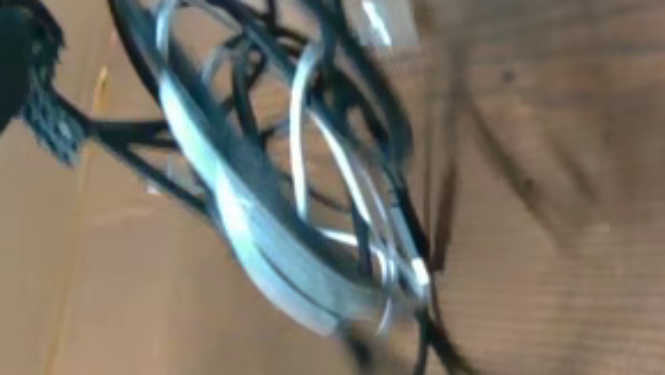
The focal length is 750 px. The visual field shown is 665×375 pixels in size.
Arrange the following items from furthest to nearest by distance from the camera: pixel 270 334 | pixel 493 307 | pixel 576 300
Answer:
pixel 270 334 > pixel 493 307 > pixel 576 300

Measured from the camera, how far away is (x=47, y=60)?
0.198 m

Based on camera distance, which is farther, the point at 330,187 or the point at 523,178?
the point at 330,187

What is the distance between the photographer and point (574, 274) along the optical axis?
0.275 meters

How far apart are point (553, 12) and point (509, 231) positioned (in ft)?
0.313

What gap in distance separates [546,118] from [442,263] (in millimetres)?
82

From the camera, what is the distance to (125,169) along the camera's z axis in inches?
32.39

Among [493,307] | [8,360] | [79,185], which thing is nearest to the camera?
[493,307]

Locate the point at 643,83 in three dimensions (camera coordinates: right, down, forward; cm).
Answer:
(11.4, -3.8, 26.8)

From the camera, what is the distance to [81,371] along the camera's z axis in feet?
2.620

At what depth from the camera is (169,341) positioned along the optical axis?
1.992ft

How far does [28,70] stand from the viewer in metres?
0.194

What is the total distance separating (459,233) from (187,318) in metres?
0.310

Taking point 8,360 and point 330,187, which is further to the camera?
point 8,360

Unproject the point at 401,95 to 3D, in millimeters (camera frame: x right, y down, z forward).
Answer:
(38, -49, 402)

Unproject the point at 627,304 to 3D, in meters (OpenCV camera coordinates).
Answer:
(0.103, 0.041, 0.253)

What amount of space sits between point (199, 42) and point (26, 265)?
44.6 centimetres

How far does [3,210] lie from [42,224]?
46 mm

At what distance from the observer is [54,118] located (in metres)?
0.202

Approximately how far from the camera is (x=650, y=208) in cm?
25.4

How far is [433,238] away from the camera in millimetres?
351

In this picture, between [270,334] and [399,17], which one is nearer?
[399,17]

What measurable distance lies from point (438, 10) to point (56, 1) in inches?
28.34
